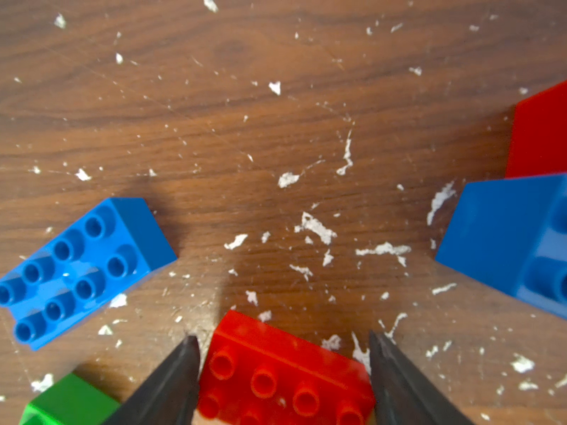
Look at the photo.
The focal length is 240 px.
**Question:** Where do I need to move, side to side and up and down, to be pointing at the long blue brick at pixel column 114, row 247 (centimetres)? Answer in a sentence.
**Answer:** In its own frame, the gripper should go toward the long blue brick at pixel column 114, row 247 by 6.4 centimetres left and 3.6 centimetres up.

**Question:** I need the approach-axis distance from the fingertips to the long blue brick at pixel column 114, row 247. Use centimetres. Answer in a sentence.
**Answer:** Depth-wise, along the approach, the long blue brick at pixel column 114, row 247 lies in front of the fingers by 1.4 centimetres.

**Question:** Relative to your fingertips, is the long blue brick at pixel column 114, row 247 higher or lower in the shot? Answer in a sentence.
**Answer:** In the shot, the long blue brick at pixel column 114, row 247 appears higher than the fingertips.

